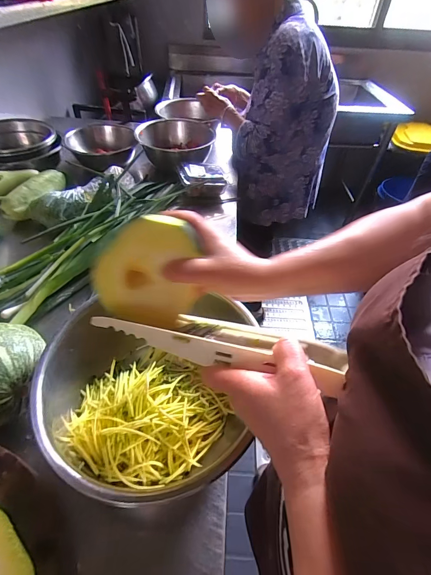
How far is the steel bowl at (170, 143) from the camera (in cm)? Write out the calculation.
Edge pixels: (134, 134), (216, 134)
True size ≈ 24.9 cm
Size in the image = 216 - 134 = 82 px
Focal length ≈ 310 px
Depth = focal length × true size / size in the image = 310 × 24.9 / 82 = 94.1 cm
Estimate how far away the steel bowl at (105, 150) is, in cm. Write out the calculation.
Edge pixels: (63, 144), (137, 144)
True size ≈ 22.2 cm
Size in the image = 137 - 63 = 74 px
Depth = focal length × true size / size in the image = 310 × 22.2 / 74 = 93.0 cm
